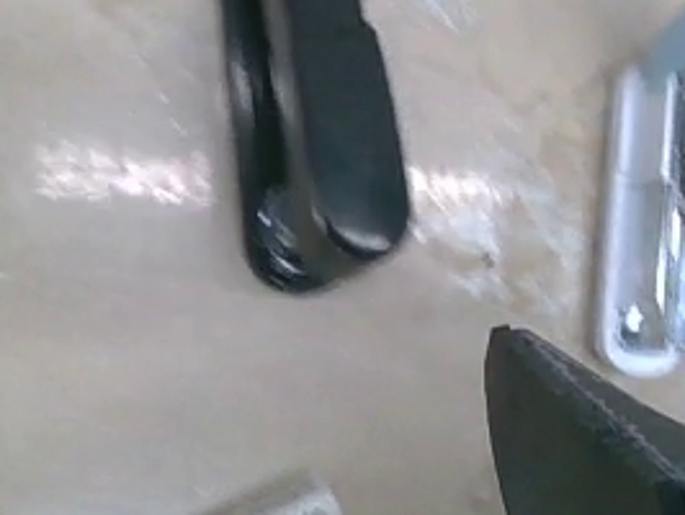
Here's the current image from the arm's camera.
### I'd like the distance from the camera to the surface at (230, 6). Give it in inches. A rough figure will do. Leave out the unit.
12

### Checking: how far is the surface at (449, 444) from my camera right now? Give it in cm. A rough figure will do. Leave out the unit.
33

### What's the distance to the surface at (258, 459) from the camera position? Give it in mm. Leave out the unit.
309

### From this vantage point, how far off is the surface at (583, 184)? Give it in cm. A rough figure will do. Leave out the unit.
35

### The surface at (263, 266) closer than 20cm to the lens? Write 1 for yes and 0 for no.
0

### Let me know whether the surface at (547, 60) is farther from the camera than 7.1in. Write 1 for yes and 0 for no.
1

